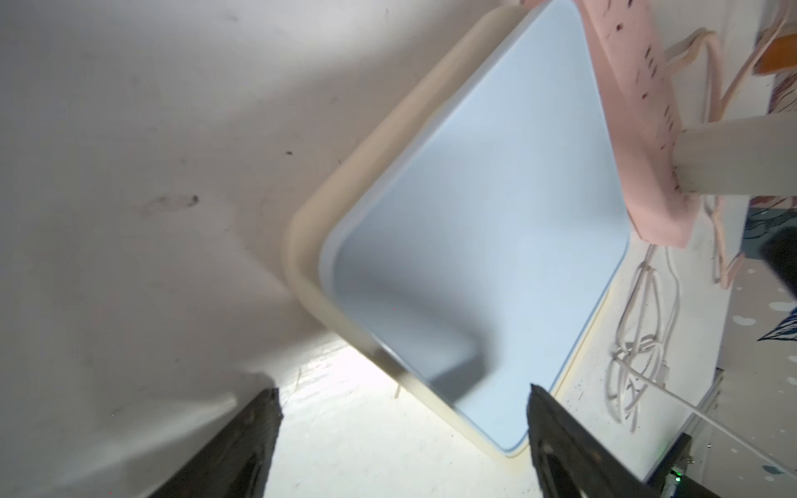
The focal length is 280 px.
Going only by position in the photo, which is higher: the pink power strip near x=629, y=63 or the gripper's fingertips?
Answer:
The pink power strip near x=629, y=63 is higher in the photo.
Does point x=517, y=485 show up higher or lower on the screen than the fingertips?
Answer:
Point x=517, y=485 is lower in the image.
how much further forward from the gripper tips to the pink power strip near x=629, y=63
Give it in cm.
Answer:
That'd be 9.6 cm.
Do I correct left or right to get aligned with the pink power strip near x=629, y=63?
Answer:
From what I can see, right.
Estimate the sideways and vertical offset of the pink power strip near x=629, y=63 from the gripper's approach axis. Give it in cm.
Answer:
Move the gripper 11.3 cm right and 10.0 cm up.
